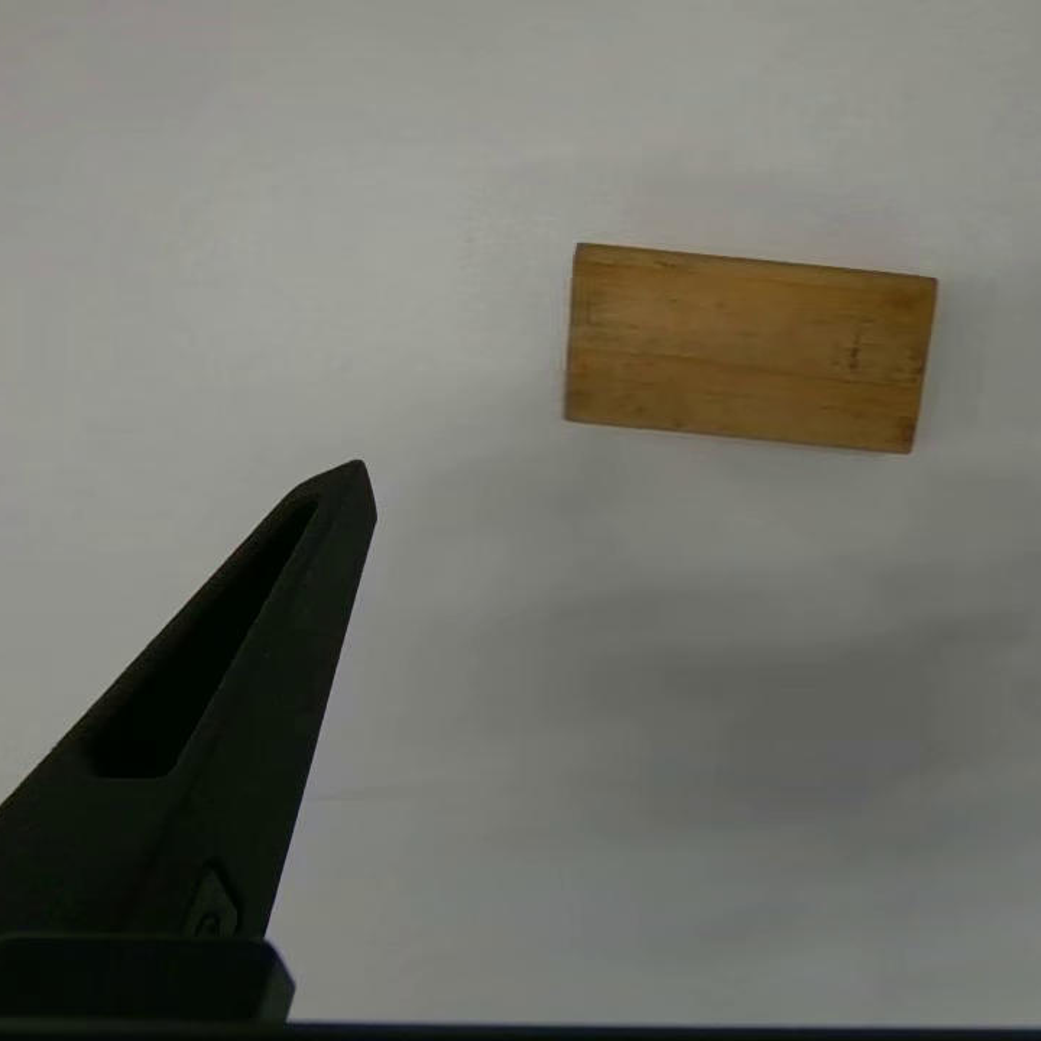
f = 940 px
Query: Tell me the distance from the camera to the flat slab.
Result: about 7 inches
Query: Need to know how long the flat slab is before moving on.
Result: about 3 inches
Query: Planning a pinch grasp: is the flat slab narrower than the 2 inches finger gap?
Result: yes
